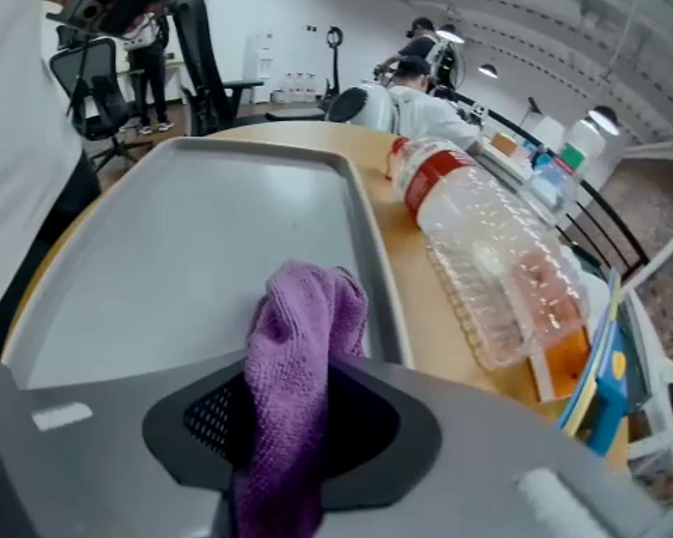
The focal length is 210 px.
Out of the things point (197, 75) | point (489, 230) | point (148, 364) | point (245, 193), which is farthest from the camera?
point (197, 75)

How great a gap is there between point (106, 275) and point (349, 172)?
0.900 ft

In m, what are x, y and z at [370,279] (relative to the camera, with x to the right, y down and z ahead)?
(0.028, 0.009, 0.171)

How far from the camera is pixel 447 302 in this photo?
0.679 feet

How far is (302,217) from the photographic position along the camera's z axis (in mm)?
198

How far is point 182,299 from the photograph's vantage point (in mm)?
122

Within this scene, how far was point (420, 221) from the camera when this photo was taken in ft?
0.796

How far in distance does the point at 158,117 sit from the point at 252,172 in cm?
286.0

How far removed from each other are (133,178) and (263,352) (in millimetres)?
235

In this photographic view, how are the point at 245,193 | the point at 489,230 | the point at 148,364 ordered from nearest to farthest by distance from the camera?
the point at 148,364 < the point at 489,230 < the point at 245,193

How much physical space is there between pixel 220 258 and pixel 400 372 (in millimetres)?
142

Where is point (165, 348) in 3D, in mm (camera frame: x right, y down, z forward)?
(-102, 52, 102)

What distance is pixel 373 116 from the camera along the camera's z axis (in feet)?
2.254

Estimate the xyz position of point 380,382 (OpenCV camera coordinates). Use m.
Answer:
(0.018, 0.044, 0.079)

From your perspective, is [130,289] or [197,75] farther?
[197,75]

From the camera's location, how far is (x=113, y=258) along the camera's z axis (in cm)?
11.5

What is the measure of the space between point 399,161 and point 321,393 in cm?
28.4

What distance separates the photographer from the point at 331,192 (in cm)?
23.7

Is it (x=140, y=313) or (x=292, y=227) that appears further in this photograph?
(x=292, y=227)

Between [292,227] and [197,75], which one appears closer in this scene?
[292,227]

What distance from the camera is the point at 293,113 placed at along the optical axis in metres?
0.641

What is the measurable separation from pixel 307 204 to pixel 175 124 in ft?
9.637

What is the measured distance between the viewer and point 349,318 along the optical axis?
0.384ft
